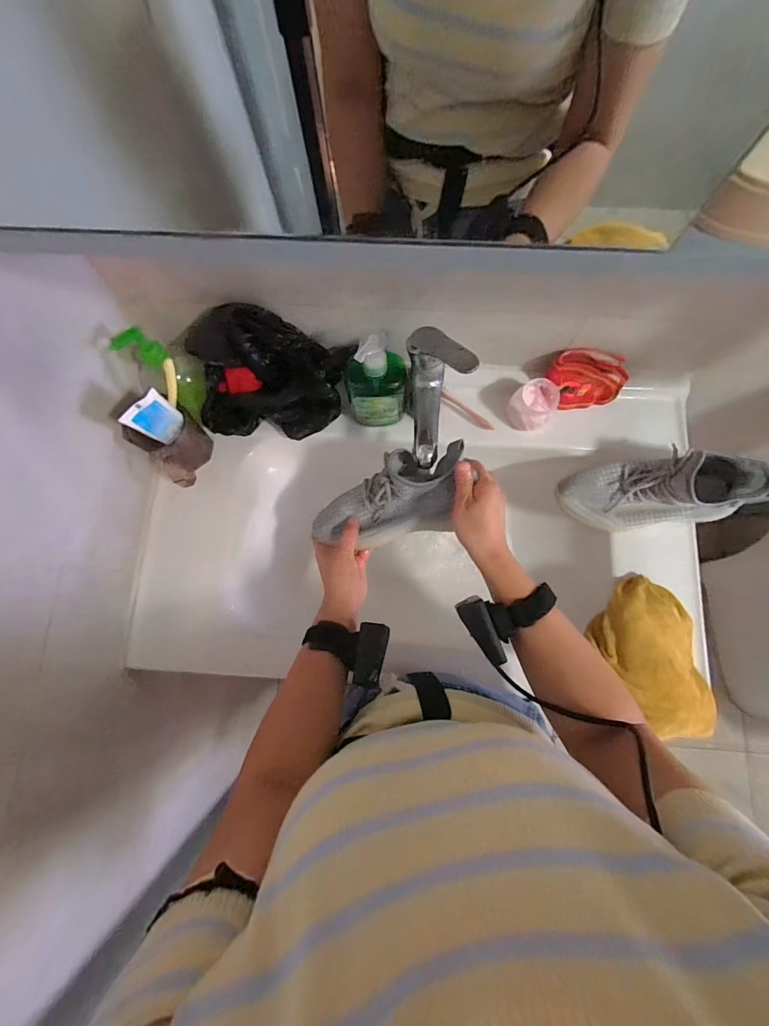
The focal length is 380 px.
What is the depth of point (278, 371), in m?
0.461
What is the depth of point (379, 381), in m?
0.478
